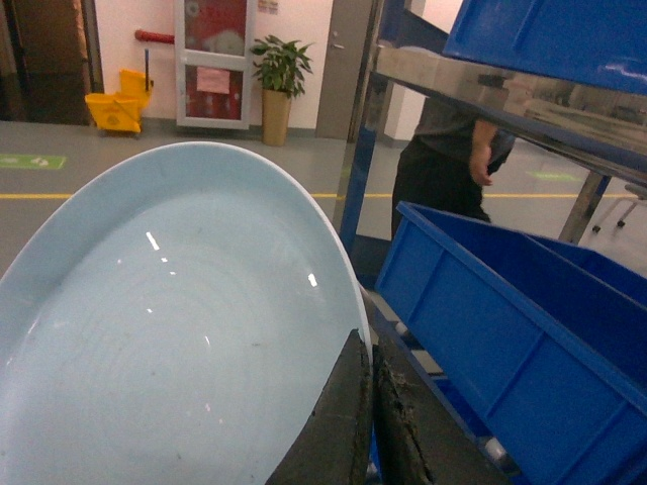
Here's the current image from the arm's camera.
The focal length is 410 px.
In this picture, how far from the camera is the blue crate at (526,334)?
About 0.475 metres.
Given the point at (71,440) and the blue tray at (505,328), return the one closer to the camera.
The point at (71,440) is nearer.
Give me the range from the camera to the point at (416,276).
0.666 metres.
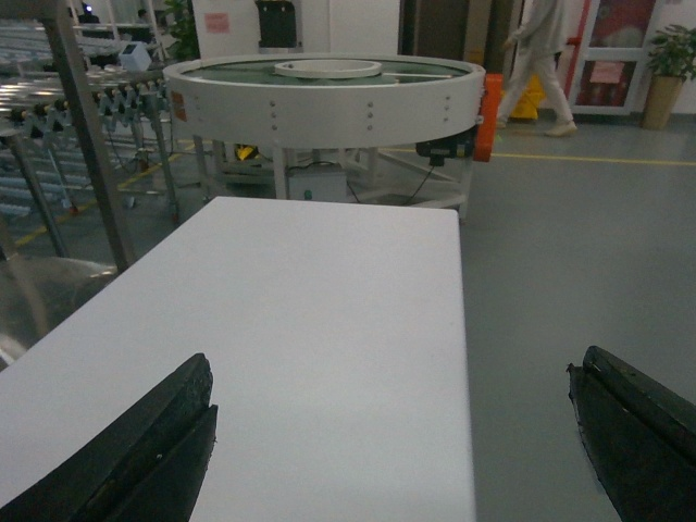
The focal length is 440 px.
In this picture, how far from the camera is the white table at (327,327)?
About 0.530 metres.
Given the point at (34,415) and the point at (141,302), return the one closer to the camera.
The point at (34,415) is nearer.
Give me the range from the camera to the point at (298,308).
0.566 metres.
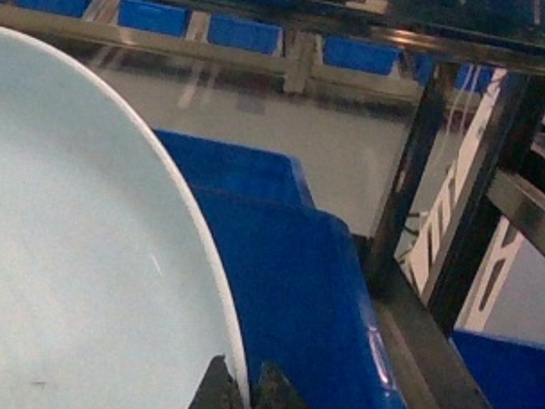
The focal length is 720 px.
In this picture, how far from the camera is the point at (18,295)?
About 0.135 metres.
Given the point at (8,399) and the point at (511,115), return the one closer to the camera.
The point at (8,399) is nearer.
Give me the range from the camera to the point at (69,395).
0.124 metres.
